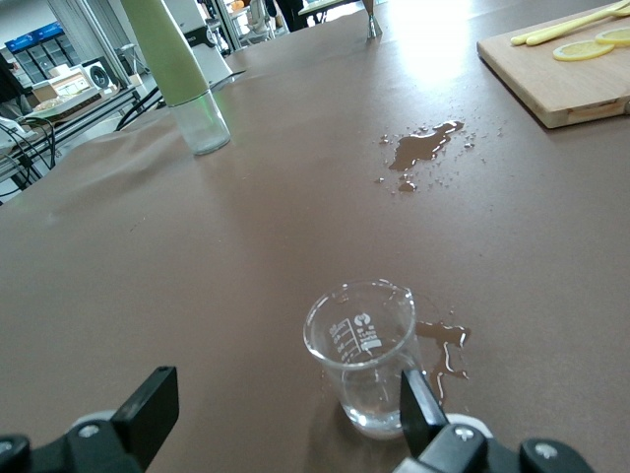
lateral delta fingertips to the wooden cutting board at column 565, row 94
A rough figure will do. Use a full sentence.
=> To be in line with the wooden cutting board, the fingertips should slide 10 in right.
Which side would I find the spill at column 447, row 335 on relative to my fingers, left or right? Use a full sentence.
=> Relative to my fingers, the spill at column 447, row 335 is on my right.
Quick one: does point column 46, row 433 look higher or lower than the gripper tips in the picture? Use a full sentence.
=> In the picture, point column 46, row 433 appears lower than the gripper tips.
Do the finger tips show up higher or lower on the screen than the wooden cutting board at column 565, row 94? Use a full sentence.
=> The finger tips are lower in the picture.
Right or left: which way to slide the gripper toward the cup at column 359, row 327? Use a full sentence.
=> Relative to the gripper, the cup at column 359, row 327 is on the right.
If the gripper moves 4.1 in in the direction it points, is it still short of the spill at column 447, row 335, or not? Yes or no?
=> No
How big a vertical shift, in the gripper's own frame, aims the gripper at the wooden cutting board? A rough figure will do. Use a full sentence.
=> In the tool frame, the up-or-down offset from the tool line to the wooden cutting board is 7 in up.
